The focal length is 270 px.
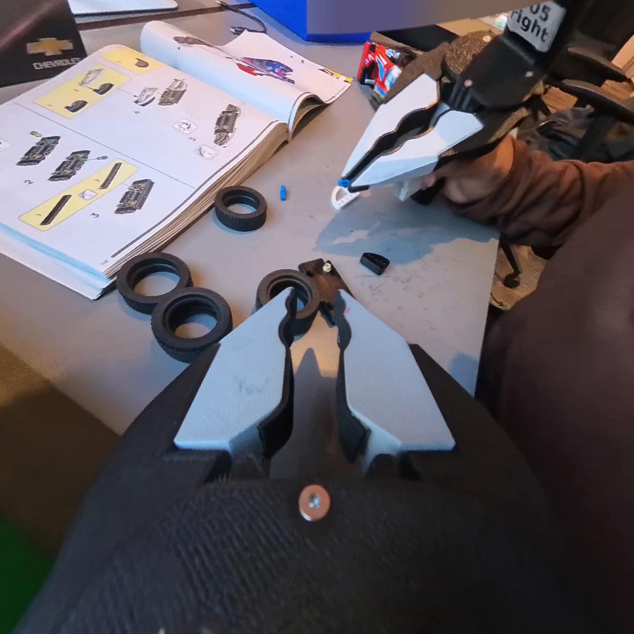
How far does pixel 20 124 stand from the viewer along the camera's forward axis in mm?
217

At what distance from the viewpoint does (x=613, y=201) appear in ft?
0.643

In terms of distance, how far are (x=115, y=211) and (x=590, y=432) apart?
1.069 feet

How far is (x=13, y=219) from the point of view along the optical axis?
175mm

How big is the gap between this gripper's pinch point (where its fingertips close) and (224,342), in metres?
0.071

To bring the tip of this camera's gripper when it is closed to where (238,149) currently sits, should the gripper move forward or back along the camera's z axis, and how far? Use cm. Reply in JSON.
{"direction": "forward", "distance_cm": 9.2}

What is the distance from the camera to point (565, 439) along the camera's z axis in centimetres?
15.2

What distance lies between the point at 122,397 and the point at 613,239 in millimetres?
317

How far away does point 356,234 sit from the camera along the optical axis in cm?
25.6

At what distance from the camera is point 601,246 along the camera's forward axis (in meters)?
0.181

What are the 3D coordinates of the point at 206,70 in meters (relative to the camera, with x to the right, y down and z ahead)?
(-0.122, -0.272, 0.294)

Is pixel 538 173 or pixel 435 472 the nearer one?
pixel 435 472

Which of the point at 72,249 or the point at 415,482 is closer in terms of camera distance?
the point at 415,482

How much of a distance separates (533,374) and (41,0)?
0.524 metres

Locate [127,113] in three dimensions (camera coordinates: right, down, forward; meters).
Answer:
(-0.168, -0.181, 0.237)

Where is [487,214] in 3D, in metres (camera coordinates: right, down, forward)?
(0.185, -0.111, 0.289)

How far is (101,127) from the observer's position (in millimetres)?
227

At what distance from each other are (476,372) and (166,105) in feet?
1.174

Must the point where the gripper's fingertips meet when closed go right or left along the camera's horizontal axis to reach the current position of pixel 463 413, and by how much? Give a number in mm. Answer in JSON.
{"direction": "right", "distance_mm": 39}

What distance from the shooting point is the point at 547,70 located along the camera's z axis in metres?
0.201

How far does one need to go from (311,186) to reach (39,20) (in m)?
0.292

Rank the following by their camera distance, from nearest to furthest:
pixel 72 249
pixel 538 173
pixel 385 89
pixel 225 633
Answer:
1. pixel 225 633
2. pixel 72 249
3. pixel 538 173
4. pixel 385 89

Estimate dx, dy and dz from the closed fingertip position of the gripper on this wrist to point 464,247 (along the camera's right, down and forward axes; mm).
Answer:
(157, -59, 130)

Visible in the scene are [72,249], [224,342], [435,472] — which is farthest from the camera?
[72,249]

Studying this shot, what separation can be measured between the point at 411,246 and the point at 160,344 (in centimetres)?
23.3

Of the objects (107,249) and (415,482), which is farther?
(107,249)

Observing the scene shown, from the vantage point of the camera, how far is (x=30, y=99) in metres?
0.230
